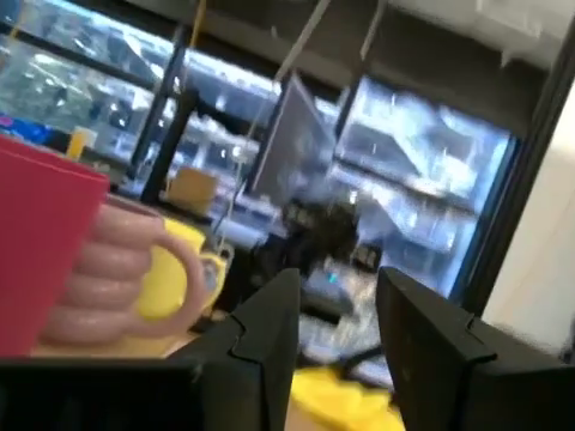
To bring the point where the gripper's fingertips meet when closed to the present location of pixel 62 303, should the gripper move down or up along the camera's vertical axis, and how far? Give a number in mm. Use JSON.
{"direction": "down", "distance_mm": 39}

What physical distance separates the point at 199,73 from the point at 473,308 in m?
2.566

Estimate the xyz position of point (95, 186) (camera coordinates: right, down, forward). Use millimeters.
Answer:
(-108, -17, 223)

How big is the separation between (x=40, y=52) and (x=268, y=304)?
3.341 m

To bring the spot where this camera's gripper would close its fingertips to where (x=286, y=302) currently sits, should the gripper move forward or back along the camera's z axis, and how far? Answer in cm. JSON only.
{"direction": "back", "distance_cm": 2.6}

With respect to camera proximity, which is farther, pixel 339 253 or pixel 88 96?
pixel 88 96

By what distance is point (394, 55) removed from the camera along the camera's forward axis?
264.7cm

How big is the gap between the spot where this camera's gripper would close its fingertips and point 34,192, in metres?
0.172

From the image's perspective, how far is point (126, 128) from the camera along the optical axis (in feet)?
9.125

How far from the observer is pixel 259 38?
2654 millimetres

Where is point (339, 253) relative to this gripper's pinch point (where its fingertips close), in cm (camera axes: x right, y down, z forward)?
(7.2, 4.3, 53.5)

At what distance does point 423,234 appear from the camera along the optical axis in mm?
2919

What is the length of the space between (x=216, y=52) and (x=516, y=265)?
2.491 m

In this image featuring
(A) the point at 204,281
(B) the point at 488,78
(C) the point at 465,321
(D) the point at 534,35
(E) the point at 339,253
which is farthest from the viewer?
(B) the point at 488,78

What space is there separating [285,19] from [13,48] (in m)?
1.865

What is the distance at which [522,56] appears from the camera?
8.583ft

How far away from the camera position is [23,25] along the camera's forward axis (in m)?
2.709

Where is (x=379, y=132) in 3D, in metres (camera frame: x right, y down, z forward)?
(0.677, -0.613, 2.834)

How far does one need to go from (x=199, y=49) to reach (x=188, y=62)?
0.117 m

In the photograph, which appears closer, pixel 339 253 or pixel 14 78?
pixel 339 253

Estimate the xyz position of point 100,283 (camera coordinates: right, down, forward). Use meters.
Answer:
(-0.129, 0.047, 0.272)

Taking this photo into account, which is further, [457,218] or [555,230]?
[457,218]

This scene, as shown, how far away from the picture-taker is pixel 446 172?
9.379 ft

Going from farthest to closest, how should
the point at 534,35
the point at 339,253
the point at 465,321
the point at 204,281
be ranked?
the point at 534,35 > the point at 339,253 > the point at 204,281 > the point at 465,321

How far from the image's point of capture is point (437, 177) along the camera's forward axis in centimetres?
286.7

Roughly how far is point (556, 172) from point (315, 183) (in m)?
1.942

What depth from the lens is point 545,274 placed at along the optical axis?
247.6cm
